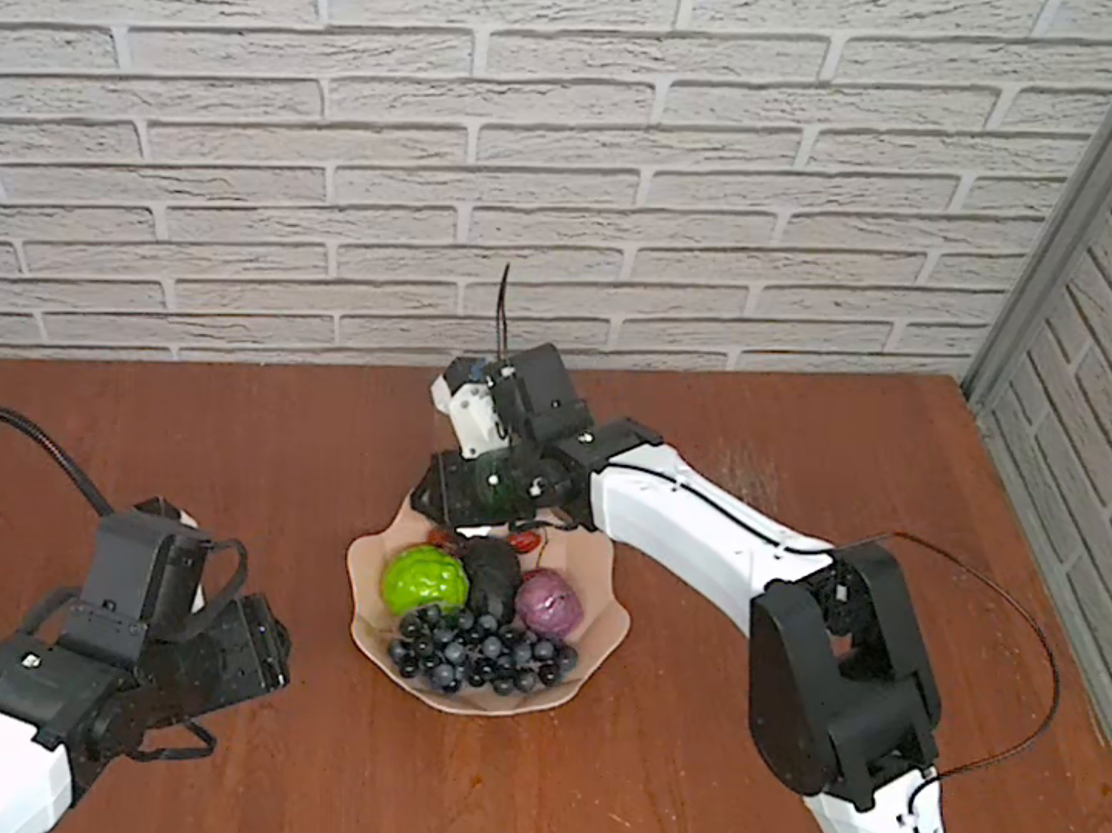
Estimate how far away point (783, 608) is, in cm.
62.0
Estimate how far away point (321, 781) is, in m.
0.94
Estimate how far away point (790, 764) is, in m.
0.65
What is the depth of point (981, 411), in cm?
129.4
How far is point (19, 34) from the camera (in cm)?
97.7
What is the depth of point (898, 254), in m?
1.17
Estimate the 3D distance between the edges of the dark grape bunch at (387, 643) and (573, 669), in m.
0.16
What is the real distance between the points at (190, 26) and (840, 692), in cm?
75.9
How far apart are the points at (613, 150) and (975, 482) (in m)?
0.53
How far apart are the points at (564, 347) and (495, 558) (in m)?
0.34
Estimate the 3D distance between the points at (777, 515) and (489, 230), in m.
0.41
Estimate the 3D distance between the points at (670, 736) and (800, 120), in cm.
58.6
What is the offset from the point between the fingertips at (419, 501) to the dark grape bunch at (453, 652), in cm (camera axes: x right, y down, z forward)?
2.6, 12.3, -12.6
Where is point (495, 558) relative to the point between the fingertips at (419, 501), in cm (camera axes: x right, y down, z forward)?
6.9, 5.3, -1.5
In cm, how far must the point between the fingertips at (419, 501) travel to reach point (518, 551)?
10.4
